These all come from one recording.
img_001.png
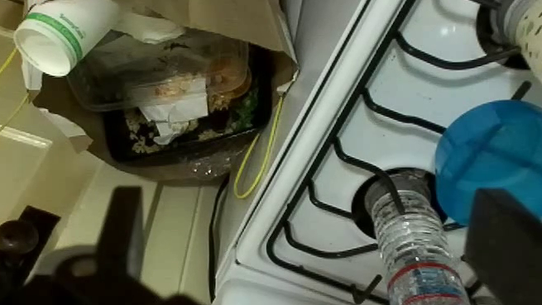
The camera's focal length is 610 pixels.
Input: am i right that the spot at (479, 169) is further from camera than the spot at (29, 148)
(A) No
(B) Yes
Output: A
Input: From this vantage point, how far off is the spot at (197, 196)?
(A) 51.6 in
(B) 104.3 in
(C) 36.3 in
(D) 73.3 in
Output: C
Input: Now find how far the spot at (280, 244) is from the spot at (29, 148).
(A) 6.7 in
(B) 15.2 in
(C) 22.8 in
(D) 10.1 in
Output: C
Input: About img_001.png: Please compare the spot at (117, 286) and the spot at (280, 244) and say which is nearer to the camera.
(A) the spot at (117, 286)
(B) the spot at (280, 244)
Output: A
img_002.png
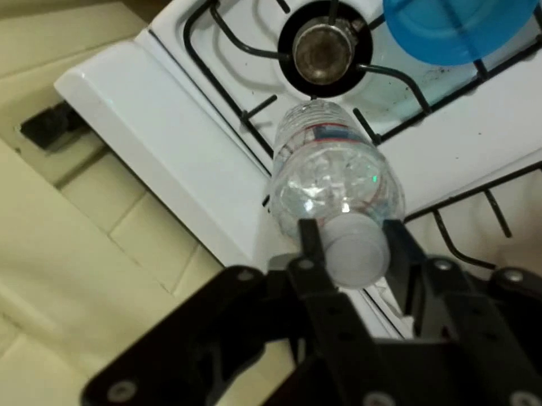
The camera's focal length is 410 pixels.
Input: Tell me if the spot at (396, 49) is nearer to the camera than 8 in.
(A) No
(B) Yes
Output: A
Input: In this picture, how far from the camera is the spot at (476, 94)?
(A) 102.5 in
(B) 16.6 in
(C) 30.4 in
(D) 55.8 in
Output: B
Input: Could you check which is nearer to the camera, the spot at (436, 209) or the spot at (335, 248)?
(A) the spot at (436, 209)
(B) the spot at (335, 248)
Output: B
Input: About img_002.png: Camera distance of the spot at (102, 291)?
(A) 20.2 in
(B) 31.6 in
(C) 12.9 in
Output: C
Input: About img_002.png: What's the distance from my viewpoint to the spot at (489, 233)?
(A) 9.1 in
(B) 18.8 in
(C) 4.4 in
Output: B
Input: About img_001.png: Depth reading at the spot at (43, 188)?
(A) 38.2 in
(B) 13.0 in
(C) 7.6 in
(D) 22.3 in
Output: A
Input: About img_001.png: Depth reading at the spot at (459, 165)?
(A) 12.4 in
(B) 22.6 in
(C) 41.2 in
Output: B
